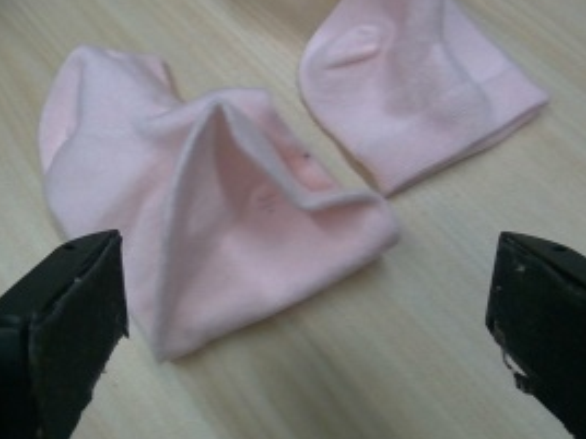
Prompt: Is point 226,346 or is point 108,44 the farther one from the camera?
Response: Point 108,44.

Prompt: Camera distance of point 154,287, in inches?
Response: 6 inches.

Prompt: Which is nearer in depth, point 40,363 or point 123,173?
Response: Point 40,363.

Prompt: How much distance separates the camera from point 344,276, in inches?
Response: 6 inches.

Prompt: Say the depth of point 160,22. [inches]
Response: 8 inches.

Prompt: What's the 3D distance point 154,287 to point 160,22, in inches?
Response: 4 inches.

